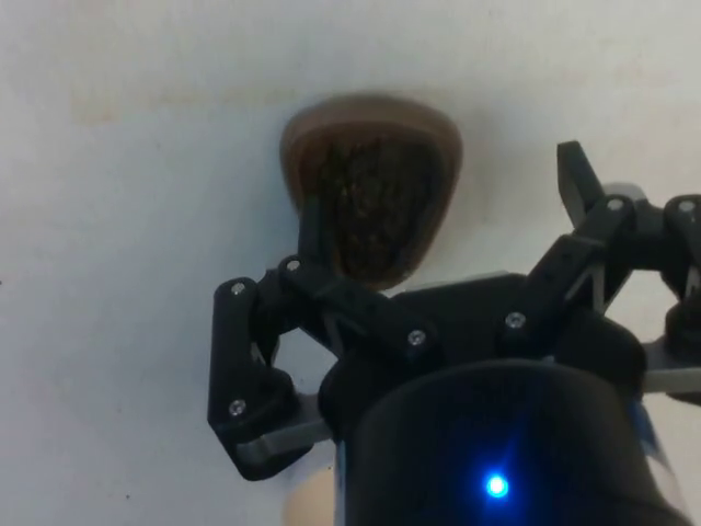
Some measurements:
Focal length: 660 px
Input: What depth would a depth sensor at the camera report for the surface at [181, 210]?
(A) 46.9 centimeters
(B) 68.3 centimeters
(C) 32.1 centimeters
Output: (C)
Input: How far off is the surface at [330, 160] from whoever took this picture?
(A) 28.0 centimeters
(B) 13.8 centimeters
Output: (A)
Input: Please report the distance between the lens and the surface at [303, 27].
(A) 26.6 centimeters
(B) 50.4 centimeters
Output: (A)
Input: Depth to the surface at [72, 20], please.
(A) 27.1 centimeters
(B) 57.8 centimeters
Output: (A)
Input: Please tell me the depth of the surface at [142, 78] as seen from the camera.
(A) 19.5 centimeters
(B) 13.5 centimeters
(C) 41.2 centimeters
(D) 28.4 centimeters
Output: (D)
